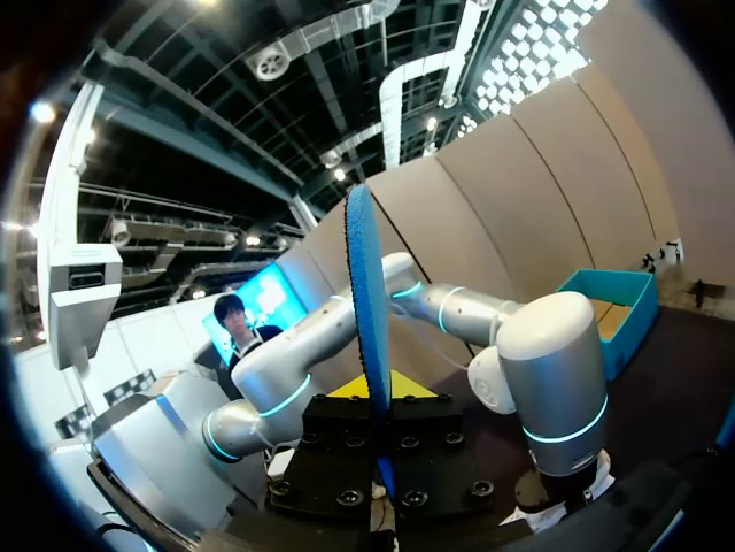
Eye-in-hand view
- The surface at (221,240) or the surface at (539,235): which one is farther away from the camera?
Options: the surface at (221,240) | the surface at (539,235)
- the surface at (221,240)
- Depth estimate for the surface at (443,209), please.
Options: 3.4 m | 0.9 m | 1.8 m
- 1.8 m
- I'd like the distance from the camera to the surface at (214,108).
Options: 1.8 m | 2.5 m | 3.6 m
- 2.5 m
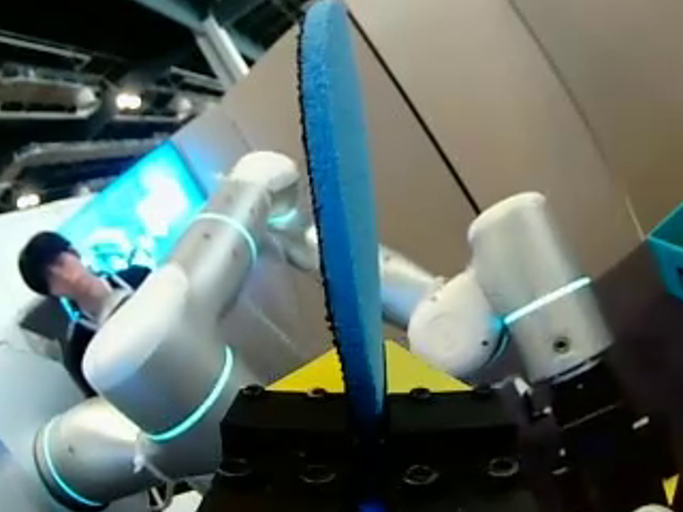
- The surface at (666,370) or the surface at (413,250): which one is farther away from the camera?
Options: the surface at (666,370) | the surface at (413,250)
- the surface at (413,250)
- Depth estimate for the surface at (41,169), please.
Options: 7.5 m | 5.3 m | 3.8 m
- 5.3 m
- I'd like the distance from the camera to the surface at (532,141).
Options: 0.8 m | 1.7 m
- 1.7 m
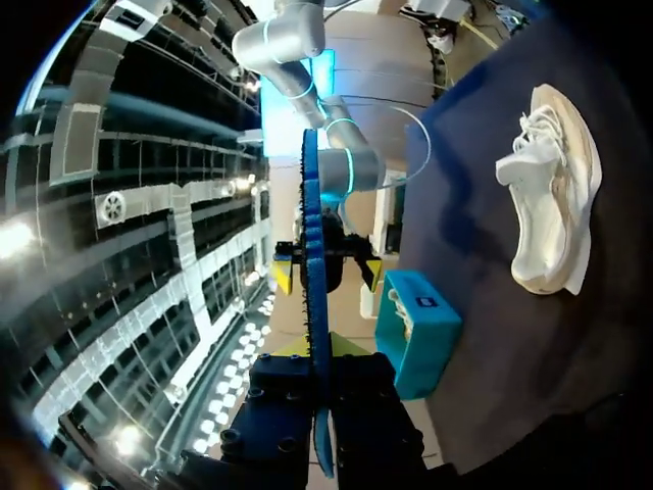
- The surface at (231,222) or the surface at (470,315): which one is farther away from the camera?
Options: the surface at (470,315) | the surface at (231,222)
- the surface at (231,222)
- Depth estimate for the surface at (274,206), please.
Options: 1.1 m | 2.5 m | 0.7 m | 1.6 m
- 2.5 m
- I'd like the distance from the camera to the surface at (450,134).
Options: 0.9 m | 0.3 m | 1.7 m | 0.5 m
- 0.5 m
